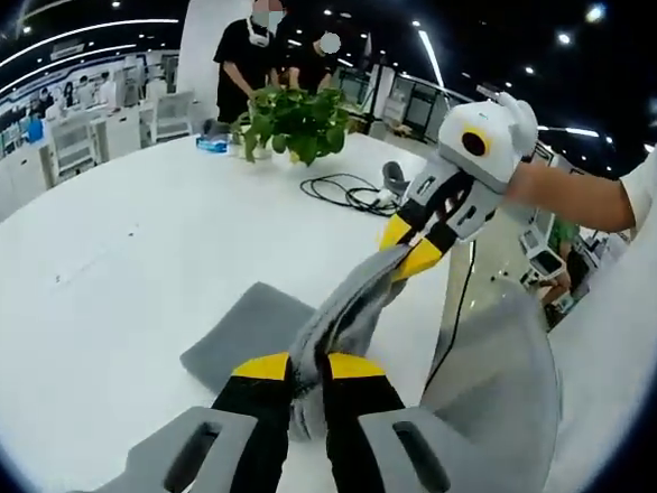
Quick one: depth of the towel at (366, 289)? A rough figure will do. -> 15 centimetres
The surface at (120, 288) vs the white round-edged desk at (133, 252): is the first one nearer the camera? (yes/no) -> Yes
Please report the distance between the lens and the surface at (422, 92). A rough figure will do. -> 534 centimetres
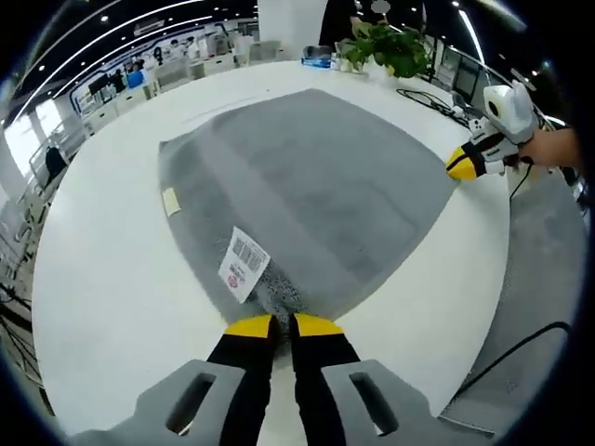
Quick one: depth of the grey towel at (307, 187)? A rough figure will do. -> 20 centimetres
The surface at (266, 271) vs the surface at (404, 182): is the first one nearer the camera? (yes/no) -> Yes
Please report the distance between the lens and the surface at (426, 127). A rough figure will do. -> 33 centimetres
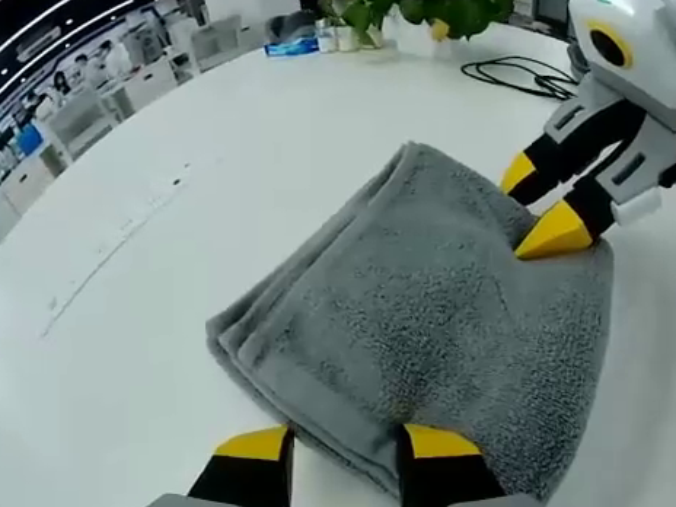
Quick one: depth of the white bench at (179, 226)? A rough figure will do. -> 26 centimetres
Please report the distance between the lens and the towel at (413, 306). A rough figure will do. -> 14 centimetres
